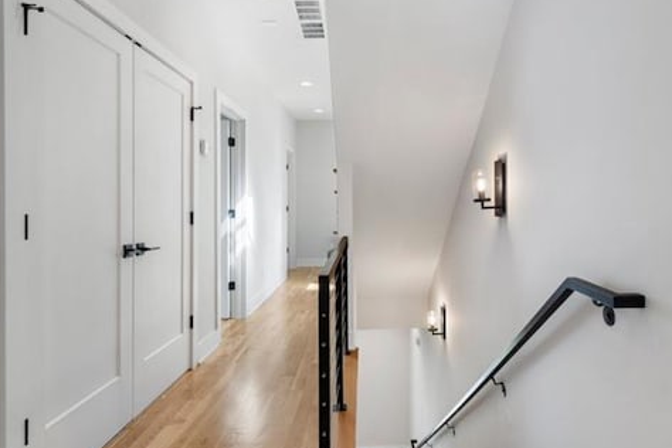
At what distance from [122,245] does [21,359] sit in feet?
3.12

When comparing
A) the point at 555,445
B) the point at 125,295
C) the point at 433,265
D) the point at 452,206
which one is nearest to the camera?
the point at 555,445

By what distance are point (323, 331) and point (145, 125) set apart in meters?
1.96

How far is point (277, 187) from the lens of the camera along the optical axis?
7837 mm

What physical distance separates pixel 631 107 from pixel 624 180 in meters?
0.21

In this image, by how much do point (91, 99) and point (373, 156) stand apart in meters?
2.07

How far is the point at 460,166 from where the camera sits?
4.08 meters

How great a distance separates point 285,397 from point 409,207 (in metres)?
2.03

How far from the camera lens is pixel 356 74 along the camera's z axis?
3.42 m

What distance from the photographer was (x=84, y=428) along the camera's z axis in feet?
8.33

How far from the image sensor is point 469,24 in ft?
9.61

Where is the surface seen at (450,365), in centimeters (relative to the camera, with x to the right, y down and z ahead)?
(107, 132, 491)

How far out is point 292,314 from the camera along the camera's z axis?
5.90m

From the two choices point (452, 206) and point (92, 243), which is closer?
point (92, 243)

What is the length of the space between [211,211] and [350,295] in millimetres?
1320

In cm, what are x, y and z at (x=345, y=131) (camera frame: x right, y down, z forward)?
(7, -66, 391)

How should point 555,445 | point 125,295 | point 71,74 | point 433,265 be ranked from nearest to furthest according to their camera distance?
point 555,445 → point 71,74 → point 125,295 → point 433,265

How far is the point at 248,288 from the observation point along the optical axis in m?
5.94

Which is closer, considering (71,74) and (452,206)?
(71,74)

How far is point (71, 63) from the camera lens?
249 cm

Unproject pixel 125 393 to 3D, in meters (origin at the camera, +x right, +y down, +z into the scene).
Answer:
(-1.13, 0.92, 2.96)

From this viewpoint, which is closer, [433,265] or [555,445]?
[555,445]

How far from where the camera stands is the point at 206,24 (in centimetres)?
421
